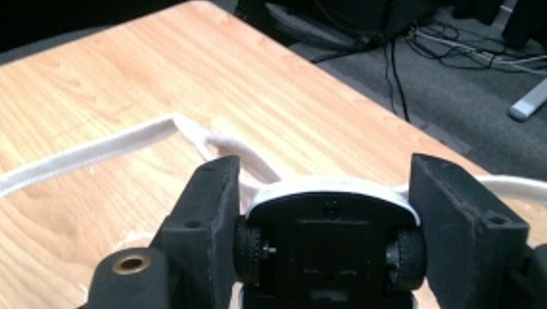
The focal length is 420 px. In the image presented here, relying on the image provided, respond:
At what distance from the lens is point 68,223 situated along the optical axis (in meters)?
0.35

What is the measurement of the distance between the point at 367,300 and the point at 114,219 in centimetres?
31.4

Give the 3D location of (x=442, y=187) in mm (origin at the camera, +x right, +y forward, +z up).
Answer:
(33, 81, -6)

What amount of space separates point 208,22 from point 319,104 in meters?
0.22

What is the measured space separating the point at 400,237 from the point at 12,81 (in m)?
0.51

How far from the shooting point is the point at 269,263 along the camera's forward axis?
0.09 metres

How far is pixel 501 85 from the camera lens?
5.192ft

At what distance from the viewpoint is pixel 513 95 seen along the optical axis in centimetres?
154.4

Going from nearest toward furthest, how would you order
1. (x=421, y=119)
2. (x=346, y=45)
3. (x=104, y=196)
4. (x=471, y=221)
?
(x=471, y=221), (x=104, y=196), (x=421, y=119), (x=346, y=45)

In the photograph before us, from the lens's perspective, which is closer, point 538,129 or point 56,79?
point 56,79

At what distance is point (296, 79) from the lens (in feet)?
1.67

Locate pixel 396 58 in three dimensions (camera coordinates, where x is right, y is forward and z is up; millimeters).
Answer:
(494, 1654, 384)

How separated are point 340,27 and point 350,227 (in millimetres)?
1609

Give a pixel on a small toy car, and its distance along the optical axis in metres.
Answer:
(325, 260), 0.086 metres

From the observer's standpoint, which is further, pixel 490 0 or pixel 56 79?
pixel 490 0

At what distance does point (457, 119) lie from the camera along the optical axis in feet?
4.68

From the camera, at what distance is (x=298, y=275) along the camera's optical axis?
8.7cm

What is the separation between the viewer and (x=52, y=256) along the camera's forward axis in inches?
13.10
